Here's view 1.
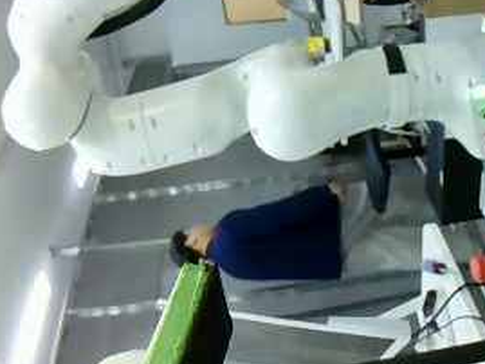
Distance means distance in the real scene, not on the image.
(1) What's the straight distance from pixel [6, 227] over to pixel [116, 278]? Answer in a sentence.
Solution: That's roughly 0.97 m.
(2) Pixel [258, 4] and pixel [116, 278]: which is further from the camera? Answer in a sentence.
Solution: Pixel [116, 278], it's more distant.
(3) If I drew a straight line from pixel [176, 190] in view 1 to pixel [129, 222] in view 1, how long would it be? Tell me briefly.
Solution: ~0.46 m
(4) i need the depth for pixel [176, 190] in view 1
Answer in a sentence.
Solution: The camera is 4.83 m from pixel [176, 190] in view 1.
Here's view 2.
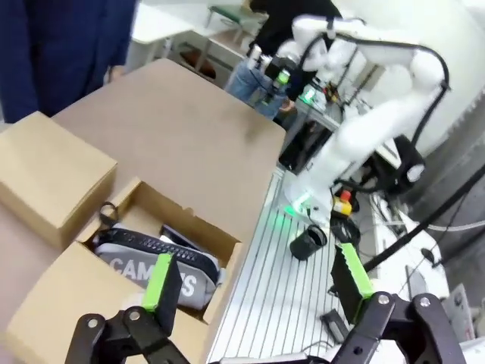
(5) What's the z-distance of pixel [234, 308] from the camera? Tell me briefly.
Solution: Estimated at 0.66 m.
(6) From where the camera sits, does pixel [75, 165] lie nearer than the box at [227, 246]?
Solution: Yes.
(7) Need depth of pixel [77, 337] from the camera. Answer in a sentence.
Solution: The camera is 0.07 m from pixel [77, 337].
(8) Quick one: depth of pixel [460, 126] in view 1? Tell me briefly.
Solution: Maybe 0.87 m.
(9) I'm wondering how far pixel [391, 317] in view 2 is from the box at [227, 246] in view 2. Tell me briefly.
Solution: roughly 0.46 m
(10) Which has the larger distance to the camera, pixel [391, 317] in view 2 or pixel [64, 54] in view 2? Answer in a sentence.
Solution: That's pixel [64, 54] in view 2.
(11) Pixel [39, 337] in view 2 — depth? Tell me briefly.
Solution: Roughly 0.23 m.
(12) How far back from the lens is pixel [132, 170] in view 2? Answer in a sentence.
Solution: The camera is 0.61 m from pixel [132, 170] in view 2.
